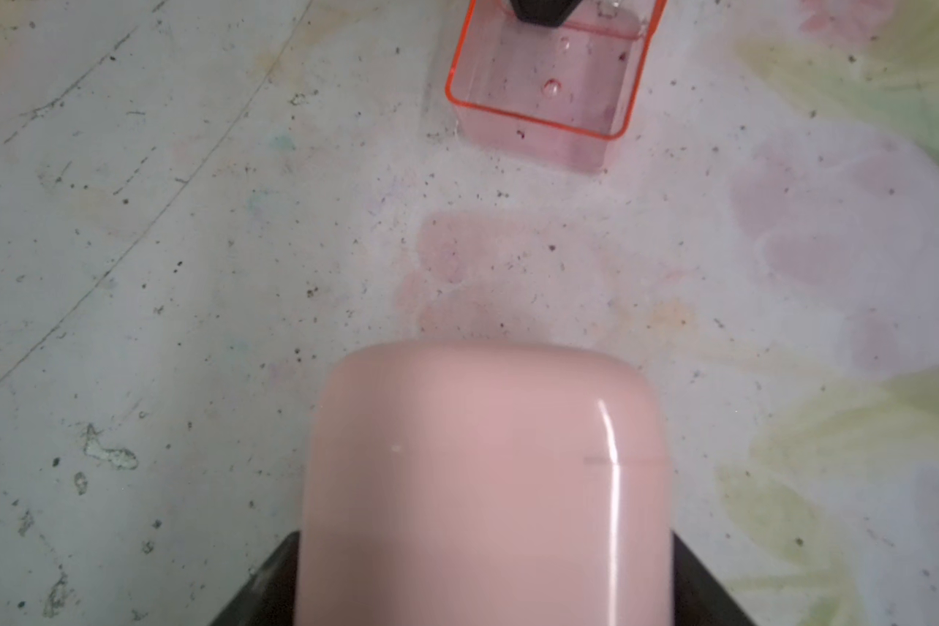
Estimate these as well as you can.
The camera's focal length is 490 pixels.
1. Is the pink pencil sharpener near (540, 88) positioned less than 200 millimeters from the arm's fingertips? Reply YES or NO.
YES.
